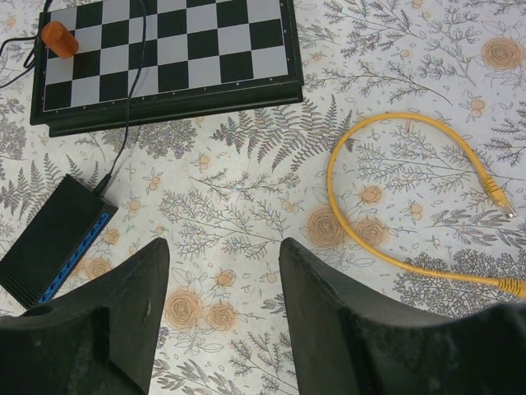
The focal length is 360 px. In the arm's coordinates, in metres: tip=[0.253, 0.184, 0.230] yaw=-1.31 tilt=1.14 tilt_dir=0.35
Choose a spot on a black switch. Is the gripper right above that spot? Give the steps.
Black switch: pixel (50, 243)
Going straight down, the gripper lands at: (266, 275)
Error right in the image ≈ -0.231 m
Error up in the image ≈ 0.035 m
Image right, in the arm's axes = (cos(yaw), sin(yaw)) = (cos(-1.31), sin(-1.31)) = (0.258, -0.966)
Image up, in the arm's axes = (-sin(yaw), cos(yaw)) = (0.966, 0.258)
Move = error right × image right + error up × image up = -0.231 × (0.258, -0.966) + 0.035 × (0.966, 0.258) = (-0.026, 0.232) m
Target = tip + move = (0.253, 0.184) + (-0.026, 0.232) = (0.227, 0.416) m
Distance to move = √((-0.026)² + 0.232²) = 0.233 m
Lined up (within 0.02 m)? 0.233 ≥ 0.02, so no
